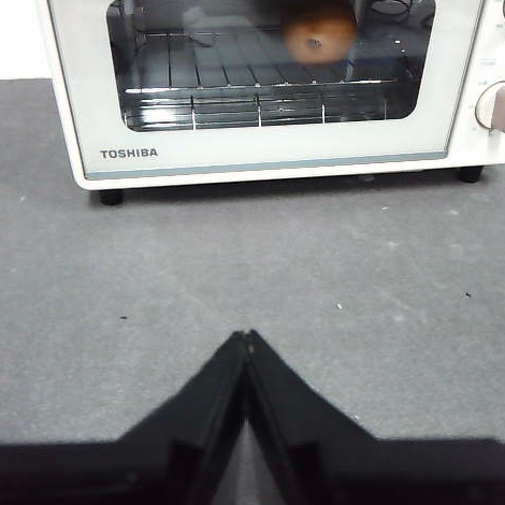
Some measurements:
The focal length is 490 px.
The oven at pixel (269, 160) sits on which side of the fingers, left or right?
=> right
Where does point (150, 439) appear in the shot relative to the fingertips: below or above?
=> below
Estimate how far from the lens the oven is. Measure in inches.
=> 15.2
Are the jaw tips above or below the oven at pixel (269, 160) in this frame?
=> below
